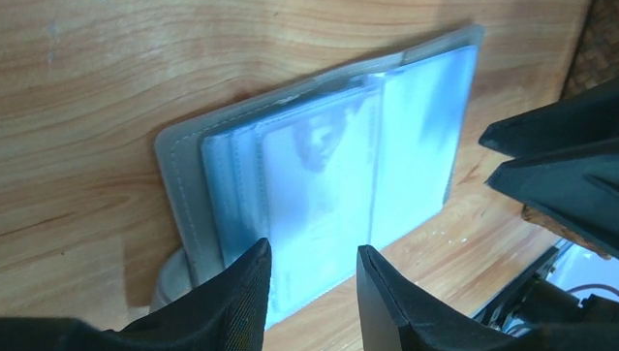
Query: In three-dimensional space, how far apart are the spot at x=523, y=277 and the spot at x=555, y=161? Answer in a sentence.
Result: My estimate is 41 centimetres.
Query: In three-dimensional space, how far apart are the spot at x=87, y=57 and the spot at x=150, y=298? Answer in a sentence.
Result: My estimate is 8 centimetres.
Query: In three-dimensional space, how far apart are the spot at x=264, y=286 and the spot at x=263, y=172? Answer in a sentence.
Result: My estimate is 4 centimetres.
